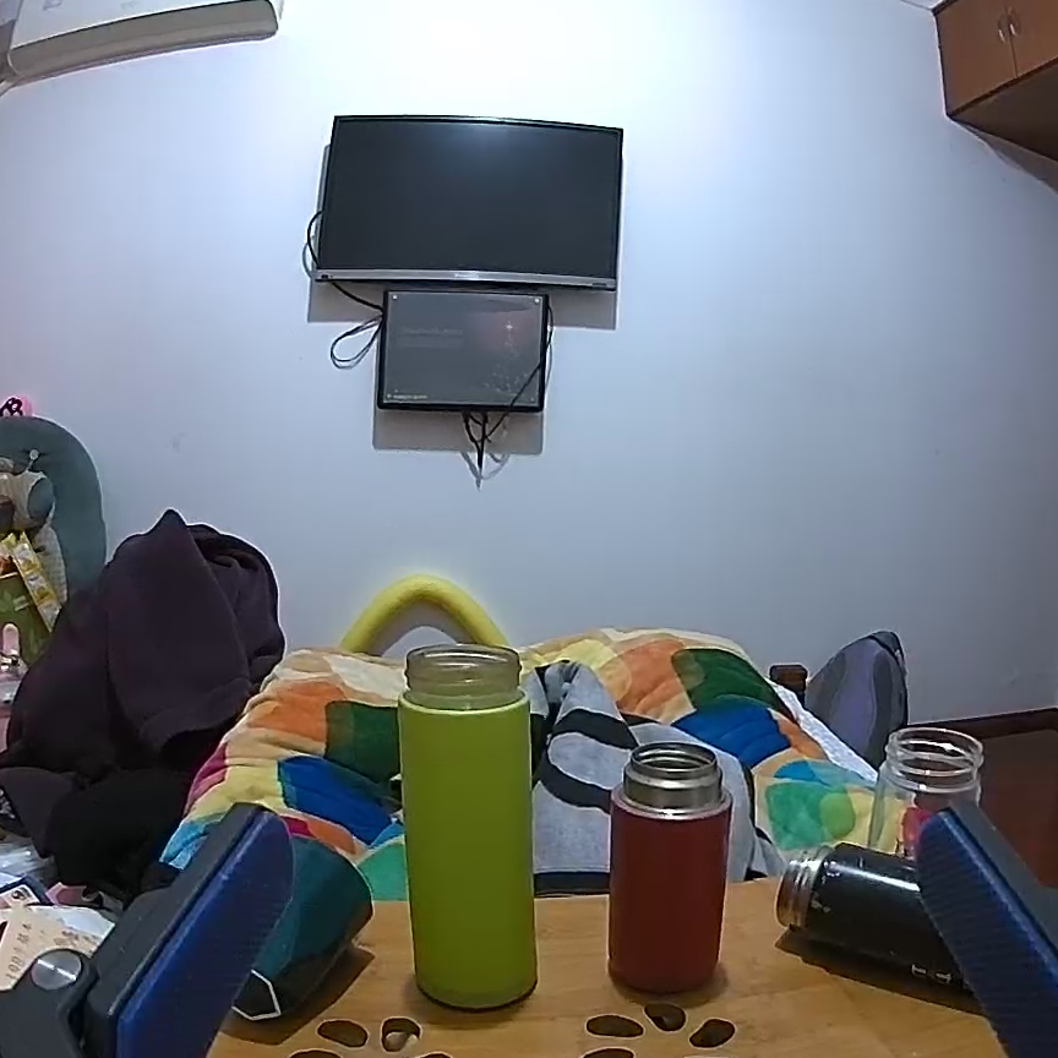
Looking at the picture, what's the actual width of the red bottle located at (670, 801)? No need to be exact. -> In reality, the red bottle located at (670, 801) is 6 centimeters wide.
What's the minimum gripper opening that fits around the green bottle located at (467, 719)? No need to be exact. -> The green bottle located at (467, 719) measures 6 centimeters across.
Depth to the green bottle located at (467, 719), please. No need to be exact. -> The distance from the camera to the green bottle located at (467, 719) is 32 centimeters.
